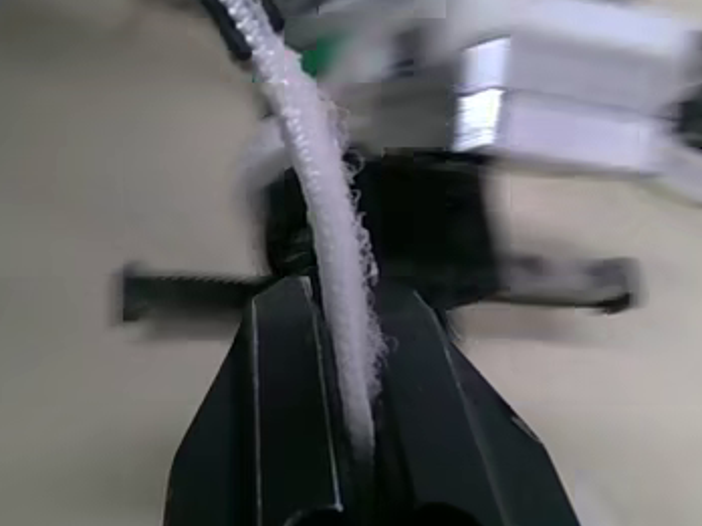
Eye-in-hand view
closer to viewer the surface at (224, 402) vs the surface at (567, 25): the surface at (224, 402)
camera-to-surface at (311, 414) distance: 6.7 cm
the surface at (539, 95) z distance from camera: 12.6 cm
line length the surface at (539, 95) to the surface at (418, 379): 7.0 cm
range to the surface at (410, 305): 8.0 cm
